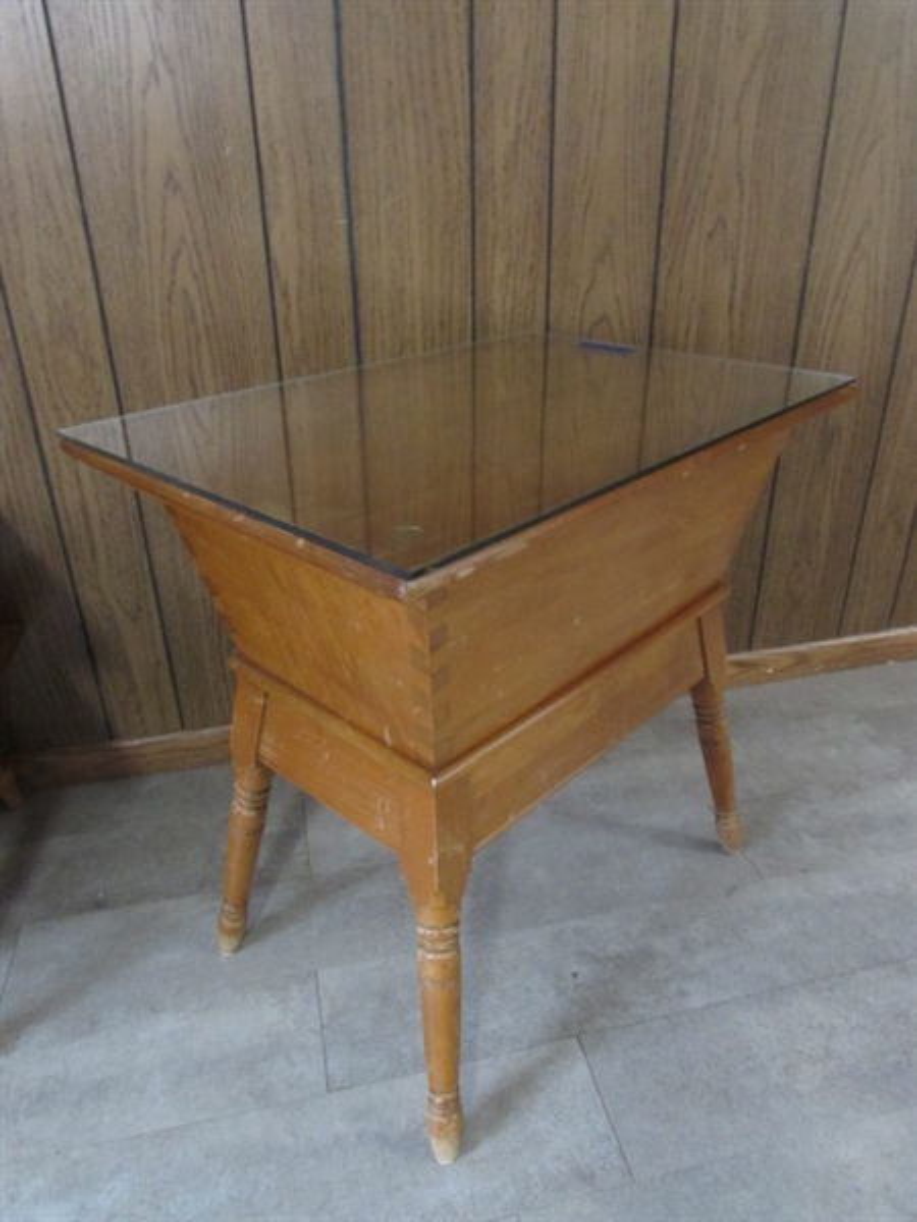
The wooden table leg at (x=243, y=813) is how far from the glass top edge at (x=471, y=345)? Approx. 1.8 ft.
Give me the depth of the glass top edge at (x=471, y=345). Approx. 4.4 ft.
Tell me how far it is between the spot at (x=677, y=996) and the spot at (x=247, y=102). Approx. 3.1 ft.
